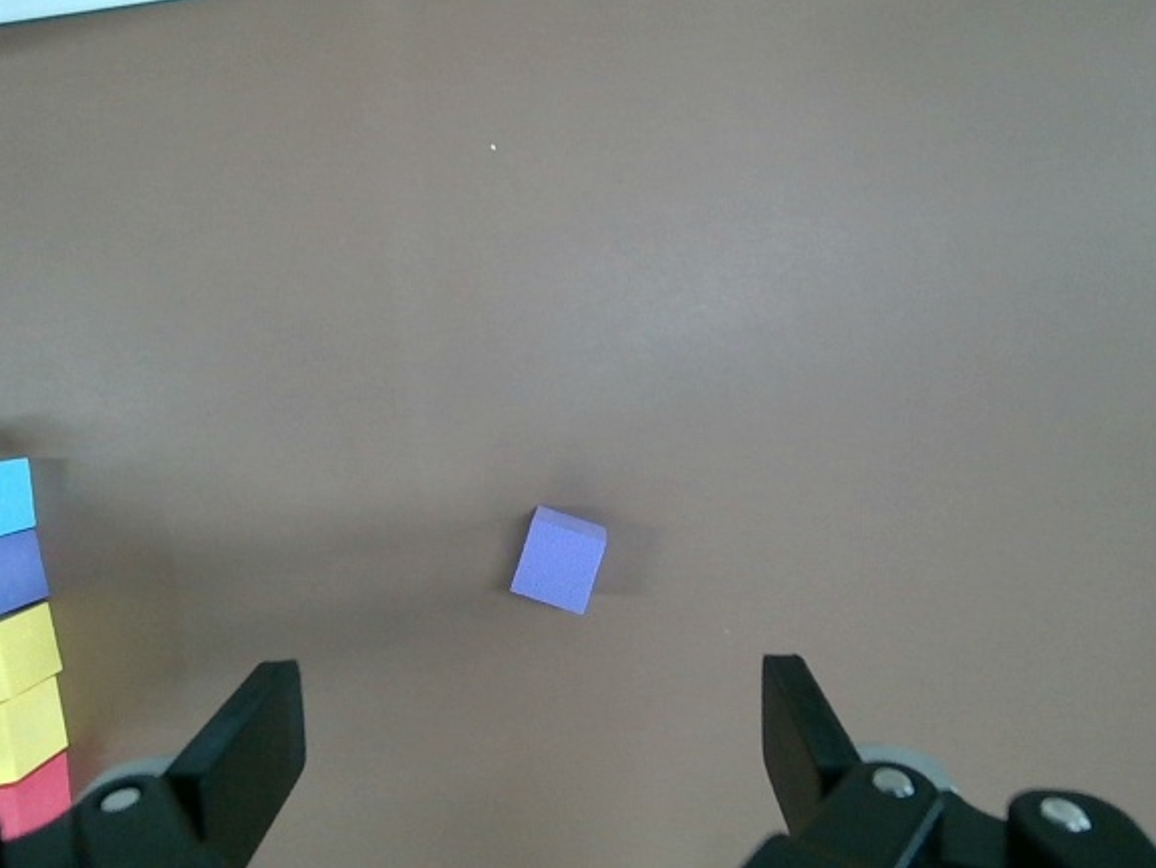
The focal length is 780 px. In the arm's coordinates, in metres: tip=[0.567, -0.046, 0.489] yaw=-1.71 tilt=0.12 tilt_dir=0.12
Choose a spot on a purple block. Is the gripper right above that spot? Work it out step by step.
Purple block: at (564, 550)
Spot straight below the gripper: (586, 461)
Error right in the picture ≈ -0.015 m
Error up in the picture ≈ -0.064 m
Picture right, in the arm's axes = (cos(yaw), sin(yaw)) = (cos(-1.71), sin(-1.71)) = (-0.139, -0.990)
Picture up, in the arm's axes = (-sin(yaw), cos(yaw)) = (0.990, -0.139)
Move = error right * picture right + error up * picture up = -0.015 * (-0.139, -0.990) + (-0.064) * (0.990, -0.139) = (-0.061, 0.024) m
Goal = tip + move = (0.567, -0.046) + (-0.061, 0.024) = (0.506, -0.022) m
Distance to move = sqrt((-0.061)^2 + 0.024^2) = 0.066 m
Lined up (within 0.02 m)? 0.066 >= 0.02, so no
